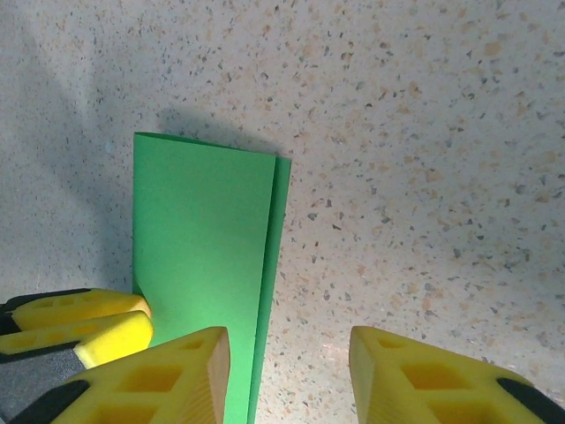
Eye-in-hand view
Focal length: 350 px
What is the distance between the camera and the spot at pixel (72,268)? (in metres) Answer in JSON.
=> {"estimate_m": 0.299}
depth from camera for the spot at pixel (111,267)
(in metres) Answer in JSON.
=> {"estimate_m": 0.257}
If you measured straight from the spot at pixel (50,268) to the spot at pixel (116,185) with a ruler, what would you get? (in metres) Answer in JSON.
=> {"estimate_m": 0.161}
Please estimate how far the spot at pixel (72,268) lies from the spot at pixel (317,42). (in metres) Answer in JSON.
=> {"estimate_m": 0.281}
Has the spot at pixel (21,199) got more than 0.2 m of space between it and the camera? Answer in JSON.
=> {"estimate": true}
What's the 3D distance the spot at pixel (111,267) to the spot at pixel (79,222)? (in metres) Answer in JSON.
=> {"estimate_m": 0.055}
